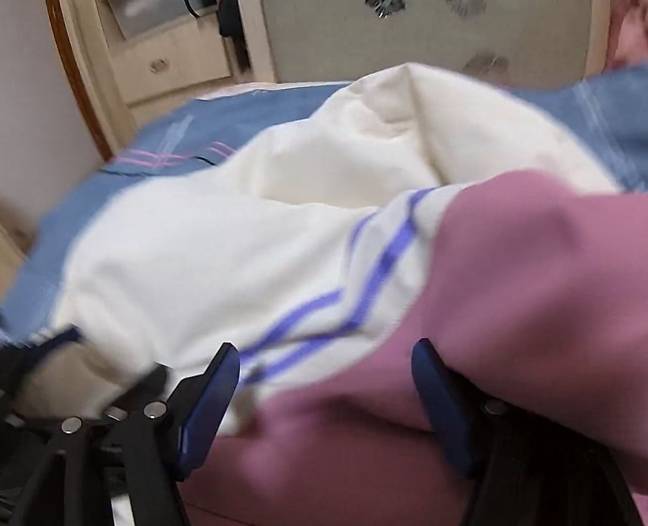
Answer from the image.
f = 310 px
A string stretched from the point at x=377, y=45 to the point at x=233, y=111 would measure 36.1 cm.
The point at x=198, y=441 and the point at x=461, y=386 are 7.5 cm apart.
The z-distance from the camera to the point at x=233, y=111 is 42.1 cm.
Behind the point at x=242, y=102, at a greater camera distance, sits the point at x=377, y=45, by 9.9 cm.
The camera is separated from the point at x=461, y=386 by 7.7 cm.
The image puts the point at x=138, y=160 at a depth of 38.7 cm.
